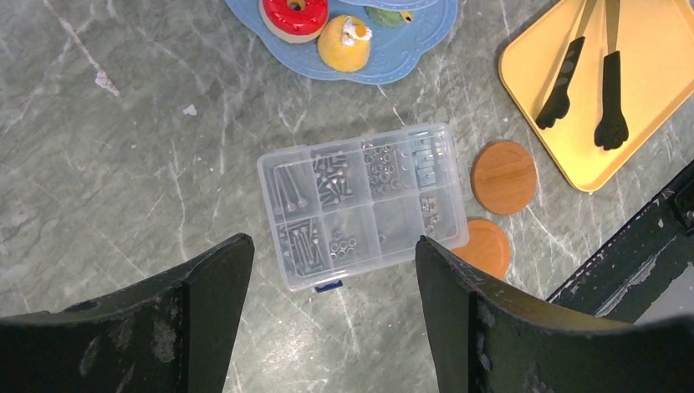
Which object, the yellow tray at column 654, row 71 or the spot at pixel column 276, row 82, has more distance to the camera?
the yellow tray at column 654, row 71
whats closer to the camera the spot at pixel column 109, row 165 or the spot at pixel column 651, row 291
the spot at pixel column 109, row 165
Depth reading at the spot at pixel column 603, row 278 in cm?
about 48.6 cm
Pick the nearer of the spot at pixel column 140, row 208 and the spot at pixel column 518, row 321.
the spot at pixel column 518, row 321
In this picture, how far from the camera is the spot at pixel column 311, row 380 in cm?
about 39.4 cm
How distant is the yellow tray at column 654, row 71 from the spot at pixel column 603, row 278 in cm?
about 29.6 cm
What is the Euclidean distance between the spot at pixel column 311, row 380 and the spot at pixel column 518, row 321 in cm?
about 38.3 cm
